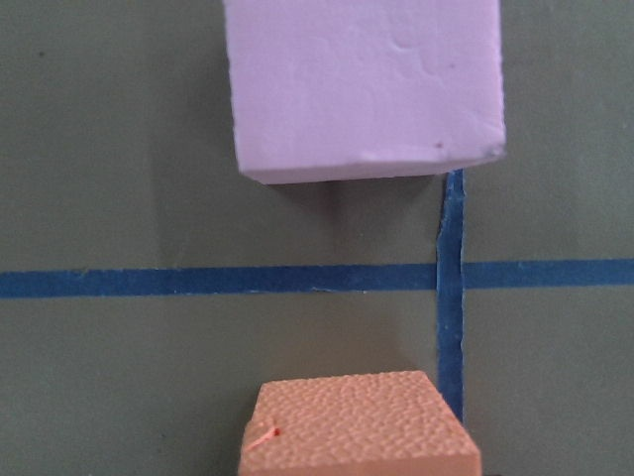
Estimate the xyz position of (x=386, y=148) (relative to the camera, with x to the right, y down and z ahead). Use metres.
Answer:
(0.016, -0.021, 0.106)

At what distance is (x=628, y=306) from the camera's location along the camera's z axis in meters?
0.170

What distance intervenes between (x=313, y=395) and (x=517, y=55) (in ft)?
0.454

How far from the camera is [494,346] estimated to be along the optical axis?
0.170 meters

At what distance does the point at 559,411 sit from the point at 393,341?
6.8cm

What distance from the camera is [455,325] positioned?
0.169 metres

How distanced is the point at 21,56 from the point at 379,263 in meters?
0.146

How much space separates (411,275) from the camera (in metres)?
0.168

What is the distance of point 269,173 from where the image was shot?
114 millimetres

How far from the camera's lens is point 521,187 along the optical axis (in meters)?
0.166

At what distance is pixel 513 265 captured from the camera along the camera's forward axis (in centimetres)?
16.8

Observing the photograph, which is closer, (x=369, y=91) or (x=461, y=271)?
(x=369, y=91)

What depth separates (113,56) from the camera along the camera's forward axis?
0.527 feet

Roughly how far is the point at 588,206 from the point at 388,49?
0.109m

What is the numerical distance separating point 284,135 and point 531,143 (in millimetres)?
104

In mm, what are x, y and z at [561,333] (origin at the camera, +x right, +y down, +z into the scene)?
(91, 35, 170)

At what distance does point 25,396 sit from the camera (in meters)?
0.168

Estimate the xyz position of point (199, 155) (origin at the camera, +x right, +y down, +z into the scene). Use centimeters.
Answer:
(-4.2, -3.0, 16.4)

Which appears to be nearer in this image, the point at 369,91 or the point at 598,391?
the point at 369,91

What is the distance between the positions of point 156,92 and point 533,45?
135 millimetres
